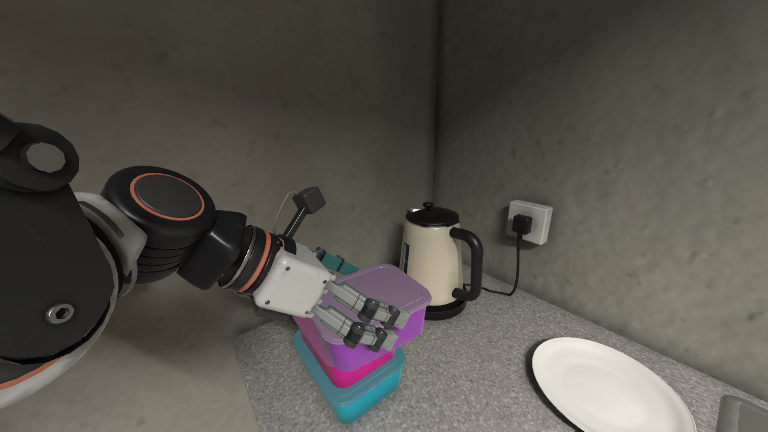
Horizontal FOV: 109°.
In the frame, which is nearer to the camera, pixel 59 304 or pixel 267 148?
pixel 59 304

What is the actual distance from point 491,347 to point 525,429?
5.87 inches

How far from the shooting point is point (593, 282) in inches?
22.47

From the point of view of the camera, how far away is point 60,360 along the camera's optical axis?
140 millimetres

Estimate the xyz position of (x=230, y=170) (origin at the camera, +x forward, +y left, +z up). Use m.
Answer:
(0.512, 0.285, 0.085)

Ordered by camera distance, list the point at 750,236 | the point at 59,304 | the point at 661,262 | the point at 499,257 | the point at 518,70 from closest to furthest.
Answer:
1. the point at 59,304
2. the point at 750,236
3. the point at 661,262
4. the point at 518,70
5. the point at 499,257

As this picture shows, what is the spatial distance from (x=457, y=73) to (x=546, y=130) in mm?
276

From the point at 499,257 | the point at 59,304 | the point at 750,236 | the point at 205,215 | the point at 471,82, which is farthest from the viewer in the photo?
the point at 499,257

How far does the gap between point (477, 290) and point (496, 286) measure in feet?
0.663

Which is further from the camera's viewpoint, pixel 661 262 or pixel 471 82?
pixel 471 82

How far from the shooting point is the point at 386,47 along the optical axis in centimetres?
64.7

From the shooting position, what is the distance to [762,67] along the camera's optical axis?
359mm

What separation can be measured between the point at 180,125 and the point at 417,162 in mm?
555

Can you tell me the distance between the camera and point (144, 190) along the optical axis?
19.5 centimetres

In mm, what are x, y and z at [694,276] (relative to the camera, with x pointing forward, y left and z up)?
(452, -510, -99)

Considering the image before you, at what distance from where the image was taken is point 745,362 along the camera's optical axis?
16.87 inches

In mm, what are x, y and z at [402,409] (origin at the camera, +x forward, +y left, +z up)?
(424, -29, -298)

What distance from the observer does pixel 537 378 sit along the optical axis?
0.446 m

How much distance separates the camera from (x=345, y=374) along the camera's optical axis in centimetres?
37.8

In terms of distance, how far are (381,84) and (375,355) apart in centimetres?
58.7

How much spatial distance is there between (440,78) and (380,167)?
0.301 m

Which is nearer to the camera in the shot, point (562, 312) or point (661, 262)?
point (661, 262)

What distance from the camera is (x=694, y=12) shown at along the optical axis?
1.286 ft
